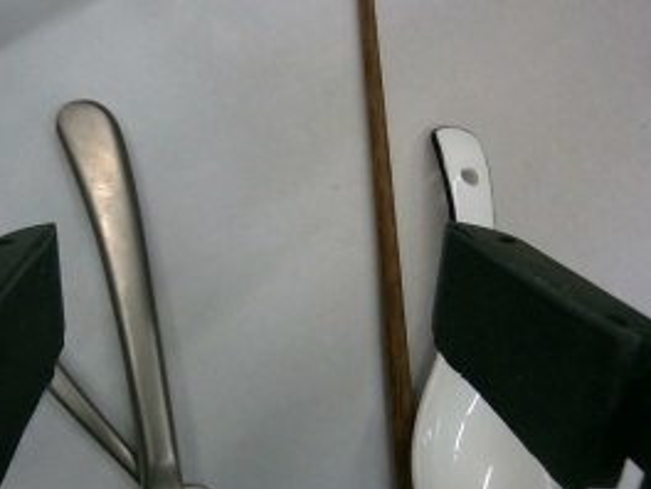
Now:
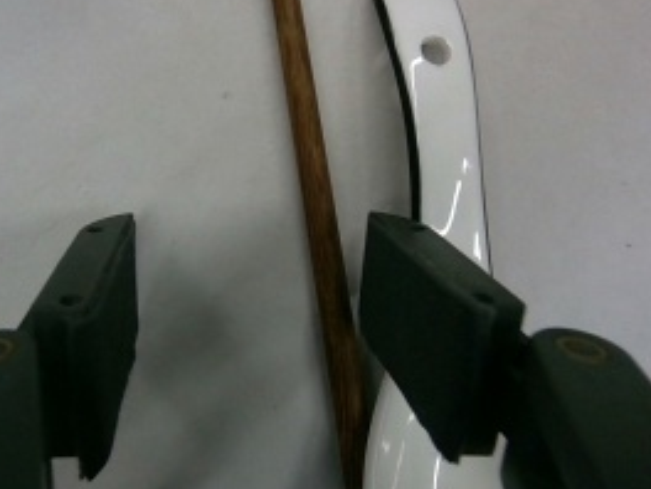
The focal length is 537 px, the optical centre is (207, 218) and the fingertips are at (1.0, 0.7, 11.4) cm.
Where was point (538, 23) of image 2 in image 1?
[531, 168]
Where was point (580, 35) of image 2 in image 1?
[557, 179]
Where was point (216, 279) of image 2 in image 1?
[318, 303]
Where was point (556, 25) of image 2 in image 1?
[542, 170]
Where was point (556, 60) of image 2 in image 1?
[542, 192]
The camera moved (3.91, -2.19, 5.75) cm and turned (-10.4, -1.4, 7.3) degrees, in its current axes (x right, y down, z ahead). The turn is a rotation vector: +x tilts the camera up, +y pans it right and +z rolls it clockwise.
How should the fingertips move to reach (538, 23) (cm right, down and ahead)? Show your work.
Same point in image 1: (531, 168)
Lens distortion: small
Corrected for the turn = (531, 168) rotated by (10.4, 1.4, -7.3) degrees = (547, 21)
Parallax in x = 547 - 538 = 9 px, too small to triangulate
Depth ≈ 11.9 cm
Right of the camera = (x - centre x) * depth / focal length = (538 - 207) * 11.9 / 537 = 7.3 cm
Down from the camera = (y - centre y) * depth / focal length = (23 - 218) * 11.9 / 537 = -4.3 cm
Offset = (right, down, depth) - fingertips = (7.3, -4.3, 11.9) - (1.0, 0.7, 11.4) = (6.3, -5.0, 0.5) cm
Between the fingers? no
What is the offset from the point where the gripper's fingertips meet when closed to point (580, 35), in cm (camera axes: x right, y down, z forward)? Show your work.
Same point in image 1: (557, 179)
Lens distortion: small
Corrected for the turn = (557, 179) rotated by (10.4, 1.4, -7.3) degrees = (575, 29)
Parallax in y = 29 - 35 = -6 px, too small to triangulate
Depth ≈ 12.0 cm
Right of the camera = (x - centre x) * depth / focal length = (580 - 207) * 12.0 / 537 = 8.3 cm
Down from the camera = (y - centre y) * depth / focal length = (35 - 218) * 12.0 / 537 = -4.1 cm
Offset = (right, down, depth) - fingertips = (8.3, -4.1, 12.0) - (1.0, 0.7, 11.4) = (7.3, -4.8, 0.6) cm
Between the fingers? no
